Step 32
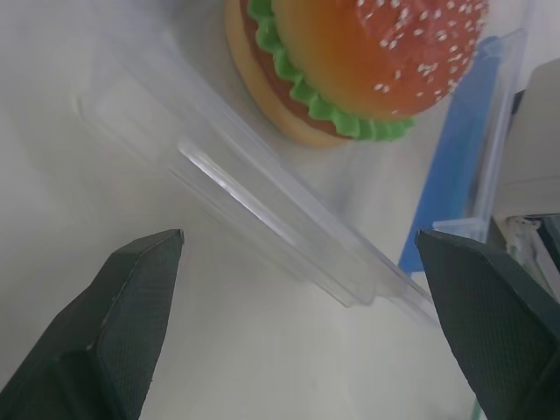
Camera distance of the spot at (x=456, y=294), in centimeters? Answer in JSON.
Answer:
{"value_cm": 8.1}
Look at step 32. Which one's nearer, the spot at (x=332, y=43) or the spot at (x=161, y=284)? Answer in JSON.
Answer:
{"value": "spot at (x=161, y=284)"}
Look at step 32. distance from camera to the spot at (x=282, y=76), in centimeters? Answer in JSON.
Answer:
{"value_cm": 12.9}
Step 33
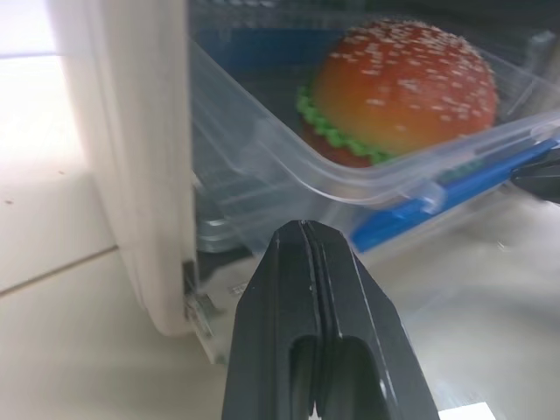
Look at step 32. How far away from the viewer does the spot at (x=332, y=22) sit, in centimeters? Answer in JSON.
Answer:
{"value_cm": 10.8}
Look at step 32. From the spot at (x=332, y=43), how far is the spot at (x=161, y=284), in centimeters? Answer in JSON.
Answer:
{"value_cm": 9.1}
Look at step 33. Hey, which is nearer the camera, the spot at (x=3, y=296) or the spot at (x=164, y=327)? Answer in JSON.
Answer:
{"value": "spot at (x=164, y=327)"}
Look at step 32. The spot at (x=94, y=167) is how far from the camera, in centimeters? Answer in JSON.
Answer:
{"value_cm": 10.8}
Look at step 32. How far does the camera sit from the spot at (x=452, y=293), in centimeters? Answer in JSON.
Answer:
{"value_cm": 8.3}
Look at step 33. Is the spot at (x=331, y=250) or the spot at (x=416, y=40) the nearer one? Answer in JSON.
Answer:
{"value": "spot at (x=331, y=250)"}
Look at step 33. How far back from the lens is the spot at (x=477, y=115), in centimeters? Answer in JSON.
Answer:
{"value_cm": 15.7}
